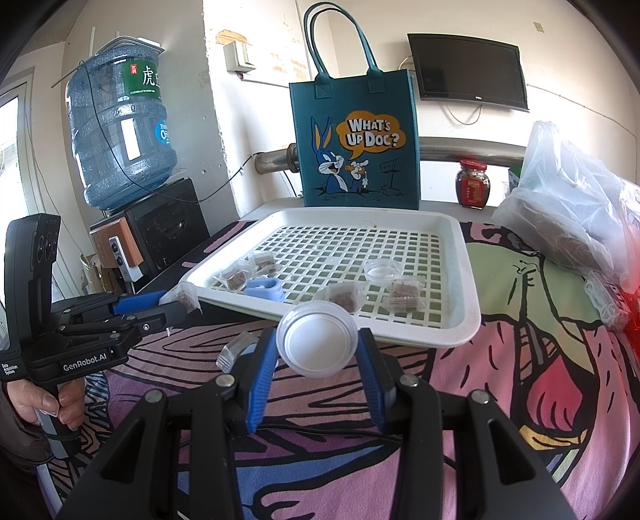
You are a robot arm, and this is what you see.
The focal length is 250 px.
1. Need the farther of the black dispenser cabinet @ x=160, y=232 and the round white plastic lid @ x=316, y=340 from the camera. Format: JSON
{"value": "black dispenser cabinet"}
2. How wide should I open the fingers to get around the round white plastic lid @ x=316, y=340? [millimetres] Format: JSON
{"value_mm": 41}
3. distance the round white plastic lid @ x=316, y=340 and the teal felt tote bag @ x=356, y=140
[millimetres] Format: JSON
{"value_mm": 454}
4. Depth of the teal felt tote bag @ x=356, y=140 from the viewer? [millimetres] Format: JSON
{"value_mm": 449}
